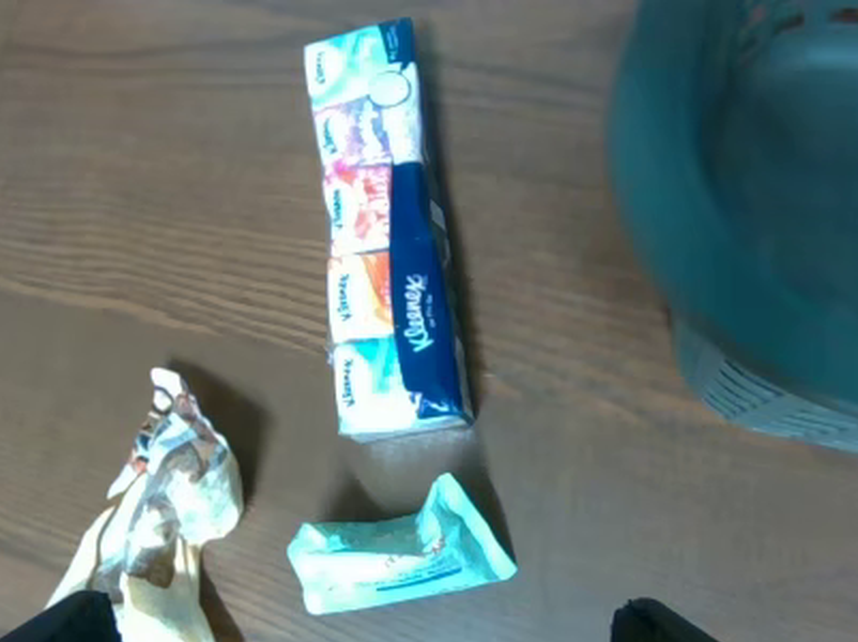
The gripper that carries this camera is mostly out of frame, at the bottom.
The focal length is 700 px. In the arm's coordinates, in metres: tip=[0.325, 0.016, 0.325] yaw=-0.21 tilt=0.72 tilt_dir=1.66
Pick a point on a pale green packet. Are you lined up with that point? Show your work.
Pale green packet: at (424, 555)
Where the gripper would land if lowered vertically: (504, 568)
Offset right in the picture ≈ -0.040 m
Offset up in the picture ≈ 0.008 m
Picture right, in the arm's axes = (cos(yaw), sin(yaw)) = (cos(-0.21), sin(-0.21)) = (0.978, -0.208)
Picture up, in the arm's axes = (-sin(yaw), cos(yaw)) = (0.208, 0.978)
Move = offset right × picture right + offset up × picture up = -0.040 × (0.978, -0.208) + 0.008 × (0.208, 0.978) = (-0.037, 0.016) m
Target = tip + move = (0.325, 0.016) + (-0.037, 0.016) = (0.288, 0.032) m
Distance to move = √((-0.037)² + 0.016²) = 0.040 m
Lined up (within 0.02 m)? 0.040 ≥ 0.02, so no
